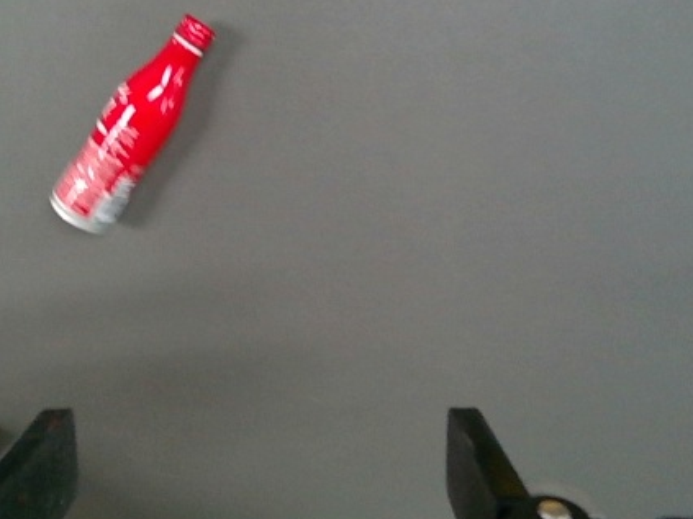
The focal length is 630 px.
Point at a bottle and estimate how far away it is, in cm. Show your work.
Position in the image: (140, 120)
Opposite edges: (73, 223), (198, 22)
Size in pixels = sqrt((198 - 73)**2 + (223 - 22)**2) = 237 px
Actual size ~ 18.7 cm
Depth = focal length * actual size / size in pixels = 630 * 18.7 / 237 = 49.7 cm
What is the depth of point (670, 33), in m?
0.513
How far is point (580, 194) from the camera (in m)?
0.539
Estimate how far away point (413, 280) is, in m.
0.555
